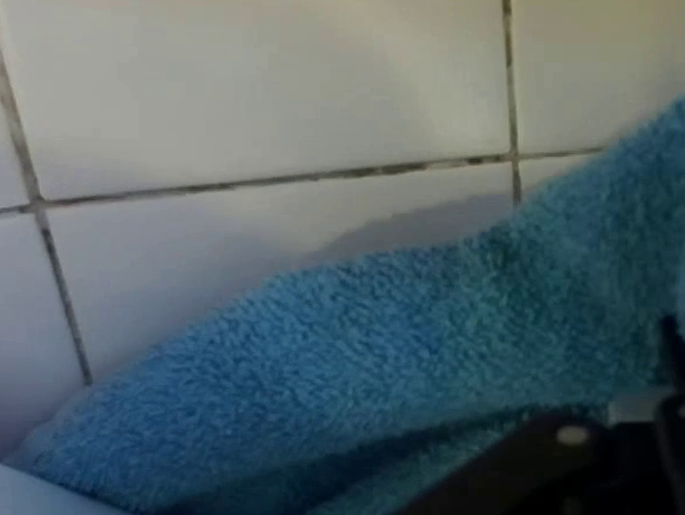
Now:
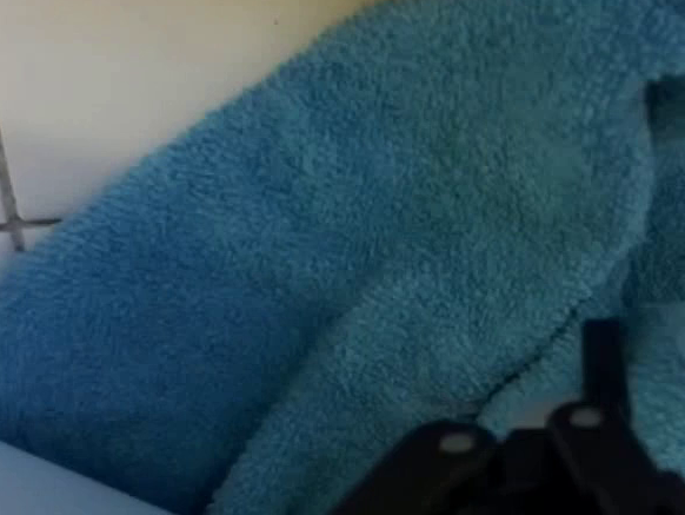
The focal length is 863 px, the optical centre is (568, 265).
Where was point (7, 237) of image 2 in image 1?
[32, 220]
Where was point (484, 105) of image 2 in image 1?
moved
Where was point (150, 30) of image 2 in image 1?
out of view
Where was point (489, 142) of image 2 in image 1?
moved
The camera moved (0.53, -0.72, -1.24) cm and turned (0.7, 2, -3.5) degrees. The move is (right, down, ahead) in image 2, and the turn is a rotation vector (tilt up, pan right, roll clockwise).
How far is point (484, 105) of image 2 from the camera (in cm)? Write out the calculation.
Same point in image 1: it moved, so can't triangulate
Estimated depth ≈ 19.7 cm
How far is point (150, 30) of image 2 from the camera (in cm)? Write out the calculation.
Same point in image 1: out of view, so can't triangulate
Estimated depth ≈ 20.1 cm
